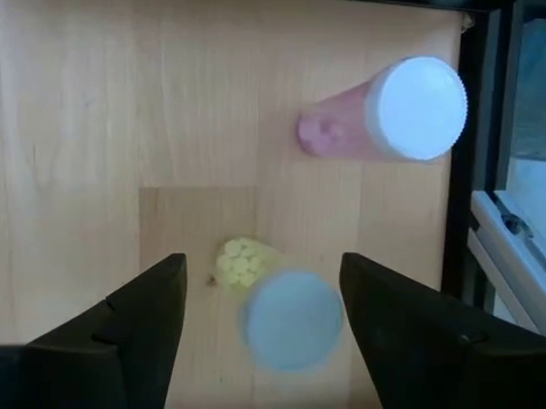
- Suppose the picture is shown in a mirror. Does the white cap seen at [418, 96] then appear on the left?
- yes
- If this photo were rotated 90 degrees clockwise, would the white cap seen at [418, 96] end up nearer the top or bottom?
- bottom
